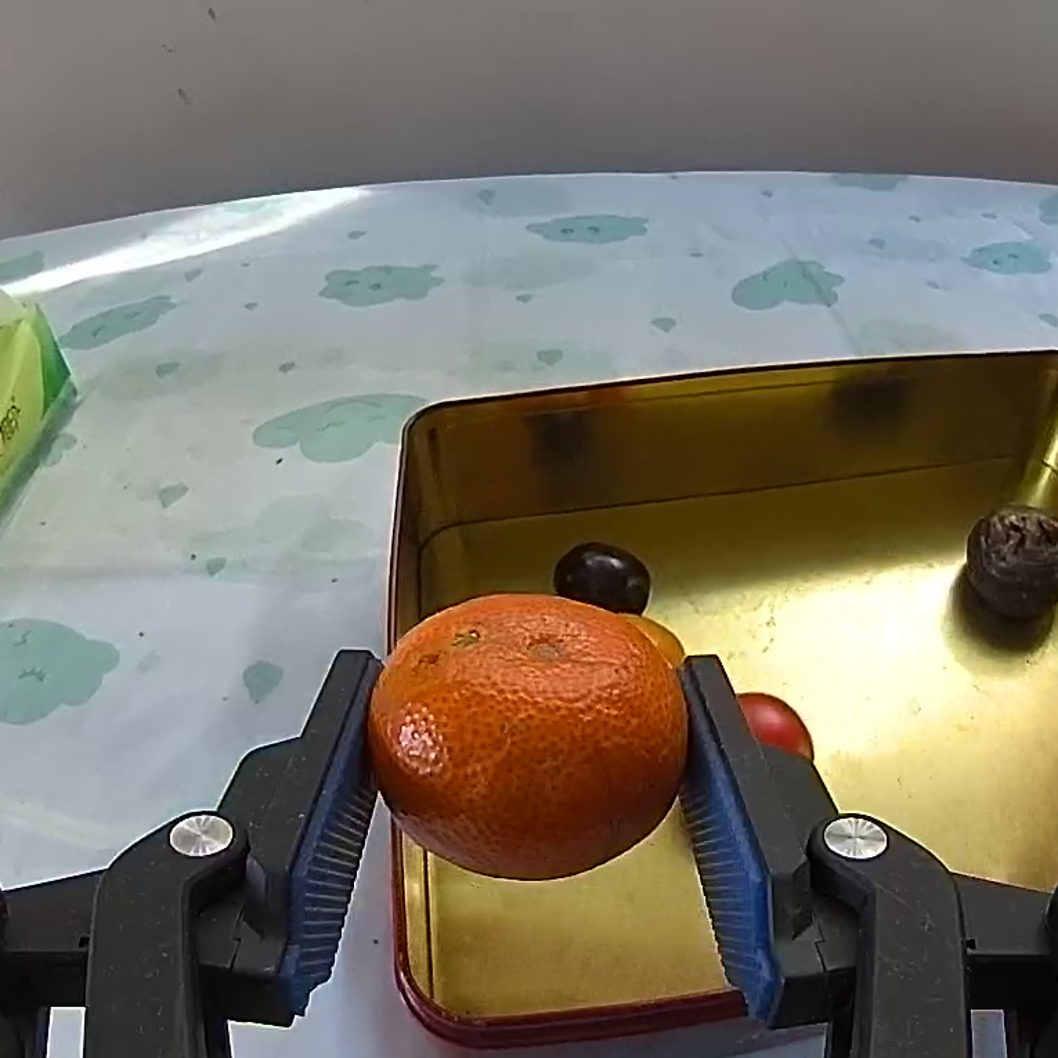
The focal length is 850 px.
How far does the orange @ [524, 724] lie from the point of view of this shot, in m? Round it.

approximately 0.09 metres

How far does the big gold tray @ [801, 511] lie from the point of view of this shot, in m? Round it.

approximately 0.27 metres

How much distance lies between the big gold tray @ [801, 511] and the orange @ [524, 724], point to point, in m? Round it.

approximately 0.20 metres

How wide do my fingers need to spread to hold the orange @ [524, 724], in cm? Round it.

approximately 4 centimetres

